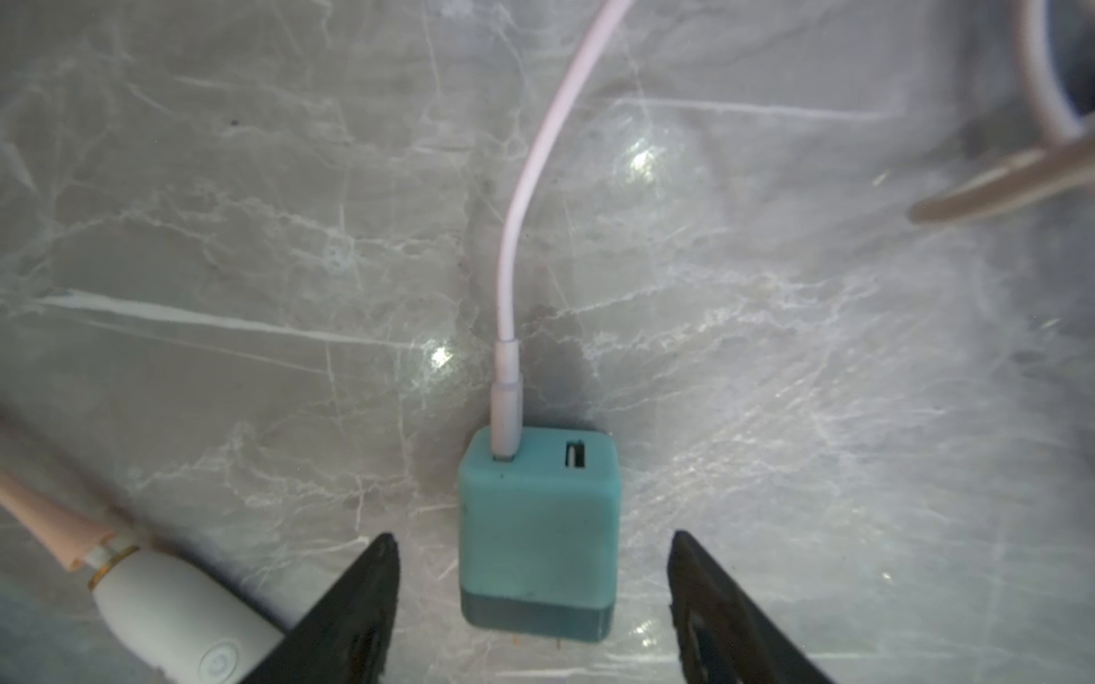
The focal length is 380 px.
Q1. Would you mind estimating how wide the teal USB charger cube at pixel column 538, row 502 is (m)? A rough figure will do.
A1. That'd be about 0.04 m.

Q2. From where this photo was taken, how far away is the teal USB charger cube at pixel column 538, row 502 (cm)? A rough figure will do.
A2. Looks like 9 cm.

